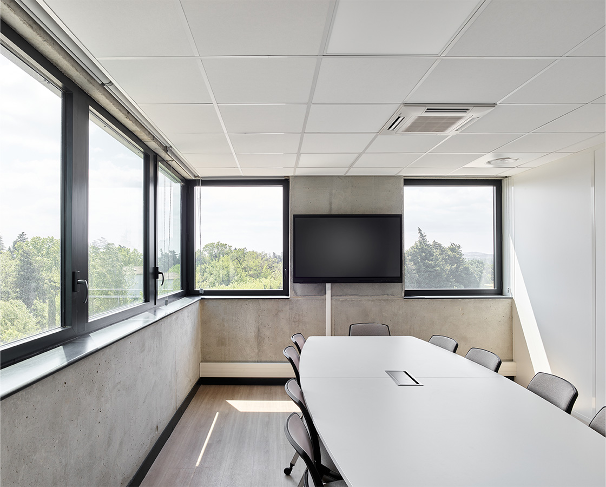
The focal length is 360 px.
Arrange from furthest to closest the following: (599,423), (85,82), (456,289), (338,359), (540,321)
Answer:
(456,289) → (540,321) → (338,359) → (85,82) → (599,423)

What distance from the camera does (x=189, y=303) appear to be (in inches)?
169

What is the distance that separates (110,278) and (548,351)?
485cm

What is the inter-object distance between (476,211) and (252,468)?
4480mm

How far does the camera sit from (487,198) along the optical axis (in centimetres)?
534

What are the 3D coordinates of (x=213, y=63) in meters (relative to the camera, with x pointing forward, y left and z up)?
(2.06, 0.52, 1.03)

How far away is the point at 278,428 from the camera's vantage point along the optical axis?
3.62 metres

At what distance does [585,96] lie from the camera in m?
2.49

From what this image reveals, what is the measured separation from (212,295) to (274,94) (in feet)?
11.3

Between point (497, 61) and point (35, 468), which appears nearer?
point (35, 468)

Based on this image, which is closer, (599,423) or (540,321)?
(599,423)

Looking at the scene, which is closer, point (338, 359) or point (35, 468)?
point (35, 468)

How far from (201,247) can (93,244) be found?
260 cm

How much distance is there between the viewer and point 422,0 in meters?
1.55

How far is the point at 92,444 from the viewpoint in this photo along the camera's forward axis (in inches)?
80.4

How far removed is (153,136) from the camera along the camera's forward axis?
339cm

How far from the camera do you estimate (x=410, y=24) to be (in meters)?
1.70

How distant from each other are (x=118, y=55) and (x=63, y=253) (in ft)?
3.96

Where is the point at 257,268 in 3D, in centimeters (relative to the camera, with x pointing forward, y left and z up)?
(527, 67, -37)

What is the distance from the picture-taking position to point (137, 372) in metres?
2.70

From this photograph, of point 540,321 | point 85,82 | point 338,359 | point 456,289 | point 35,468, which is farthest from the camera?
point 456,289

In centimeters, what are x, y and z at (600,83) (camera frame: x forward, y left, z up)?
(231, -192, 103)

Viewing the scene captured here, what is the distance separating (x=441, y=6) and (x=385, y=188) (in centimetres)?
355
